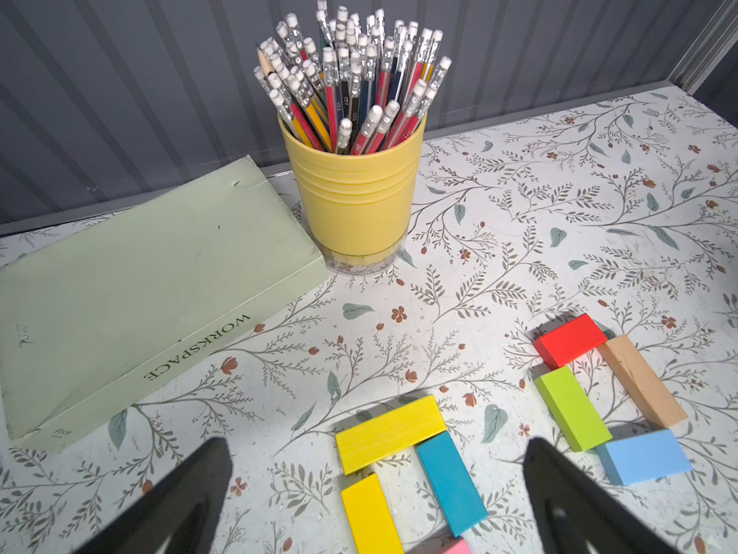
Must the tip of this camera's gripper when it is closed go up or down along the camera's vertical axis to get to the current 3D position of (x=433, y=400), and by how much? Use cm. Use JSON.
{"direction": "down", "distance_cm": 5.0}

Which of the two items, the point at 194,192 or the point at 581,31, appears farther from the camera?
the point at 581,31

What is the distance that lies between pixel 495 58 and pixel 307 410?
50.3 cm

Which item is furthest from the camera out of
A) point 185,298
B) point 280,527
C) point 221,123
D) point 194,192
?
point 221,123

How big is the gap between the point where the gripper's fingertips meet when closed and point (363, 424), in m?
0.177

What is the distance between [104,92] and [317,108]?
294mm

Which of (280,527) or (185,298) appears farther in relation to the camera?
(185,298)

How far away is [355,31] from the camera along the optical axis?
215mm

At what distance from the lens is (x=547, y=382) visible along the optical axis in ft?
0.898

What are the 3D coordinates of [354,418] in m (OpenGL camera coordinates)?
(-0.013, -0.117, -0.276)

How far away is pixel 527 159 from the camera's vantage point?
439 mm

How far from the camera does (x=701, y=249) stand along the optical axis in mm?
357

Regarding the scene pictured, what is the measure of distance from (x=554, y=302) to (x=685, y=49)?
58.2 cm

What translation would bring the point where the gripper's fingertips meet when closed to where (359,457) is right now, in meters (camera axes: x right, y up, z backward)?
(-0.010, -0.085, -0.154)

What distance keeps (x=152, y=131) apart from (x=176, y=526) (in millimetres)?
448

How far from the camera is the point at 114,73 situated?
1.099ft

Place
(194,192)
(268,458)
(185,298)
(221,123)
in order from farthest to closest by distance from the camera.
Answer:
1. (221,123)
2. (194,192)
3. (185,298)
4. (268,458)

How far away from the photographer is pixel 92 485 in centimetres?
25.5

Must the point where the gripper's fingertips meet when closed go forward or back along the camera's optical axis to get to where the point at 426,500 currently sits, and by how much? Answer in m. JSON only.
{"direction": "forward", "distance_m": 0.150}

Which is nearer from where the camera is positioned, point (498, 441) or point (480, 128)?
point (498, 441)

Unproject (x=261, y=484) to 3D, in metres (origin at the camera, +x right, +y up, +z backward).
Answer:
(-0.087, -0.157, -0.253)

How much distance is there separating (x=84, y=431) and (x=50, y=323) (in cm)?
9.4

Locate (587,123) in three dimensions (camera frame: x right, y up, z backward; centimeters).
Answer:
(34.3, 22.5, -47.8)

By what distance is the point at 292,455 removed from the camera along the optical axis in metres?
0.262

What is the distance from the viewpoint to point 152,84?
1.158 feet

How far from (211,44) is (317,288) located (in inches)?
10.81

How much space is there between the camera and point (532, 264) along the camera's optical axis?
352mm
